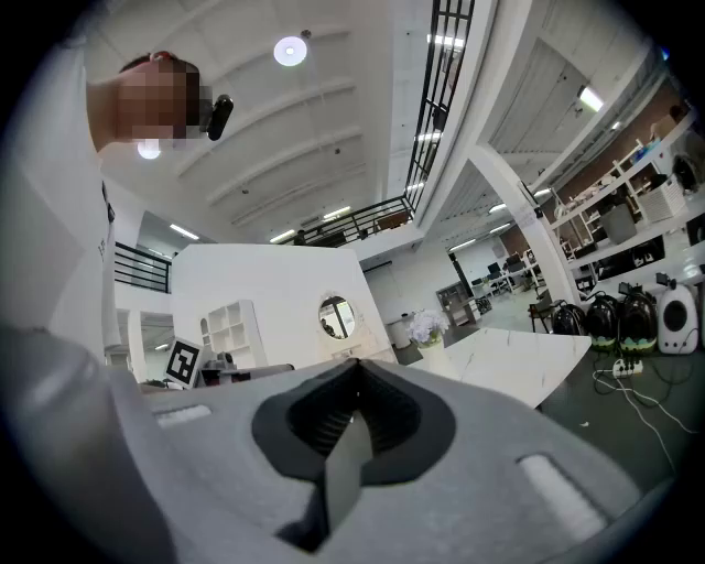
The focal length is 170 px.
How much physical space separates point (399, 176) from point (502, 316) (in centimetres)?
664.9

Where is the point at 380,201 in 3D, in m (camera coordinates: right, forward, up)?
(0.939, 6.099, 3.001)

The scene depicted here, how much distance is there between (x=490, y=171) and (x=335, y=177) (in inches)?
215.52

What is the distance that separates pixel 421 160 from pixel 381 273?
10.569 feet

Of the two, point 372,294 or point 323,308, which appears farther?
point 372,294

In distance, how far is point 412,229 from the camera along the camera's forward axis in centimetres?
393.1

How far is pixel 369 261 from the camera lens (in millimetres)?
4373

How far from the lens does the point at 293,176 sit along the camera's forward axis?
16.785 feet

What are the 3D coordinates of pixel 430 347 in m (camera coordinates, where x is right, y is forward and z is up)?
(0.206, 0.425, -0.193)

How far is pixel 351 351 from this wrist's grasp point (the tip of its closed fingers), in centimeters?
202.3

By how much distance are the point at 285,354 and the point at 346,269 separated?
145.5 centimetres

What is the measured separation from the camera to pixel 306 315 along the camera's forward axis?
2191 millimetres

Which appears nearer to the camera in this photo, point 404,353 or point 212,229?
point 404,353

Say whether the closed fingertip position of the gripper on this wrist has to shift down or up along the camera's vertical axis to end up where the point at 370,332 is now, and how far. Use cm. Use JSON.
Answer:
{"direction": "down", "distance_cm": 63.1}

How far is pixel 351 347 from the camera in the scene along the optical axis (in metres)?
2.001

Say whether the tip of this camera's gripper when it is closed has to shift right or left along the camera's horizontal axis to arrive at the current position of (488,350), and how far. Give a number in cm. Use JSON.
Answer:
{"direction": "right", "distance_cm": 63.7}

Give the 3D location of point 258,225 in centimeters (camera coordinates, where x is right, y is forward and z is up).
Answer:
(-427.8, 650.4, 232.1)

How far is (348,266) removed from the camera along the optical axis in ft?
7.513

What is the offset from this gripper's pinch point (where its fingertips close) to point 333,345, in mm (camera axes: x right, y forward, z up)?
(-291, 1947, -811)

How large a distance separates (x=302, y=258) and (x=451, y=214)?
3.624m

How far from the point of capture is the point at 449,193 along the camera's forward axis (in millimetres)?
2273

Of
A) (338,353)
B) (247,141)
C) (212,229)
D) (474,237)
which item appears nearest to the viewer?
(338,353)

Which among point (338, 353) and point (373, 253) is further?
point (373, 253)

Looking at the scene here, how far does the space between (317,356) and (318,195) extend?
6248mm

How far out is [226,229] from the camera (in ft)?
17.938

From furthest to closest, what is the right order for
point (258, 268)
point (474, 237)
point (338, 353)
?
point (474, 237), point (258, 268), point (338, 353)

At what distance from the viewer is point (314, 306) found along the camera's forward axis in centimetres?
220.8
